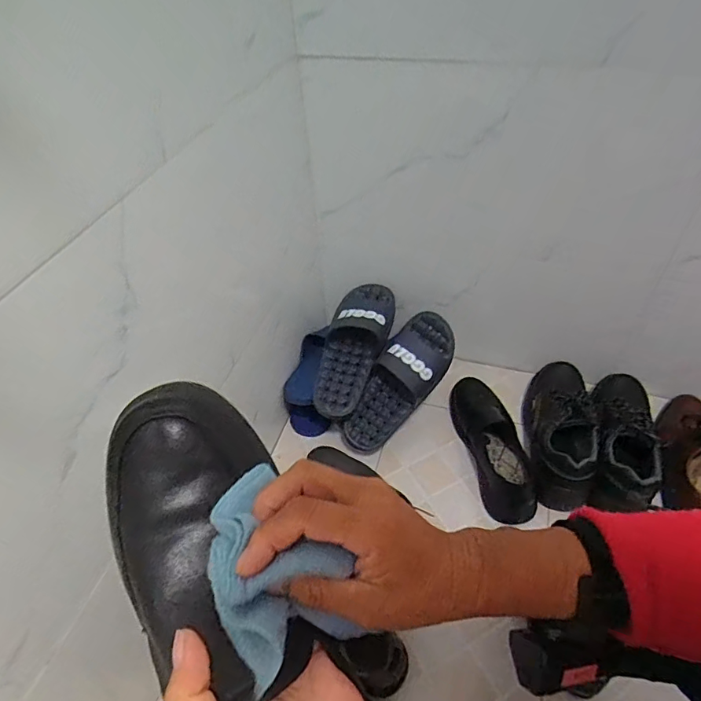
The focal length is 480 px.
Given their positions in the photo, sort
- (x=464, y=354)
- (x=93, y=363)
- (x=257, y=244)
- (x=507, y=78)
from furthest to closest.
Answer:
1. (x=464, y=354)
2. (x=257, y=244)
3. (x=507, y=78)
4. (x=93, y=363)

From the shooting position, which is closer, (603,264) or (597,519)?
(597,519)

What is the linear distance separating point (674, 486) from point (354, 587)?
30.41 inches

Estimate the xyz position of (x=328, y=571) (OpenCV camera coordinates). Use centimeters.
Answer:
(-1.1, 11.1, 24.2)

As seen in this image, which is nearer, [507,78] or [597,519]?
[597,519]

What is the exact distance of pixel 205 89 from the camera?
0.739 metres

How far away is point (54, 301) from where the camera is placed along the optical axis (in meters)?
0.400

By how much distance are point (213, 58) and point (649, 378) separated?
0.965 m

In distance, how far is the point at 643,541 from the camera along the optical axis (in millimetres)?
286

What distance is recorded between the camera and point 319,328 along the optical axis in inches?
41.81

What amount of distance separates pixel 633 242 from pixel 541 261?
144mm

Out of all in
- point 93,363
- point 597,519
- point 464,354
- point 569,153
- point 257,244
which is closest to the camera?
point 597,519

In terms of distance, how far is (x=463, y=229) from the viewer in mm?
866

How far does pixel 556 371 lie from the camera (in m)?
0.974

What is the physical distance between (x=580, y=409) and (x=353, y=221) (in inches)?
20.83

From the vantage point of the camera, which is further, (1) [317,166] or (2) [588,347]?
(2) [588,347]

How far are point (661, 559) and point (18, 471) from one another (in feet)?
1.523

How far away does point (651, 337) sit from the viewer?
91.2cm

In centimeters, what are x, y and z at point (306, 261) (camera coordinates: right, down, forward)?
(-8.9, -18.2, 98.3)

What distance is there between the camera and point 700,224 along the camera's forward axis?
739 millimetres

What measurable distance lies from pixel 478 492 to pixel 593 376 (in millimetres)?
369

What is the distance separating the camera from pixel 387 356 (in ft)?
2.704

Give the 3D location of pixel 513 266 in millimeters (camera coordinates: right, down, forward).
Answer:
(301, -155, 889)
